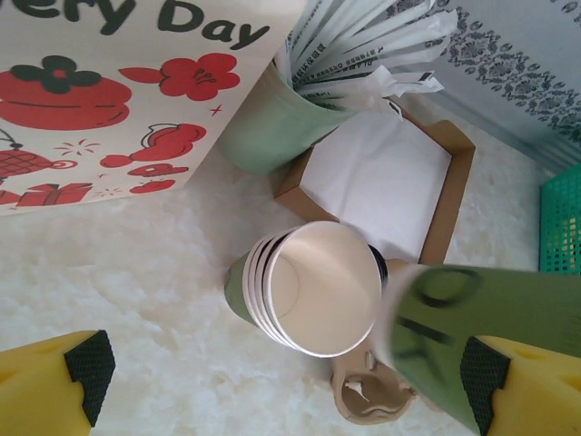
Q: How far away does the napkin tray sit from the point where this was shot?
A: 47.2 centimeters
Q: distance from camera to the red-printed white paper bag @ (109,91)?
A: 16.2 centimeters
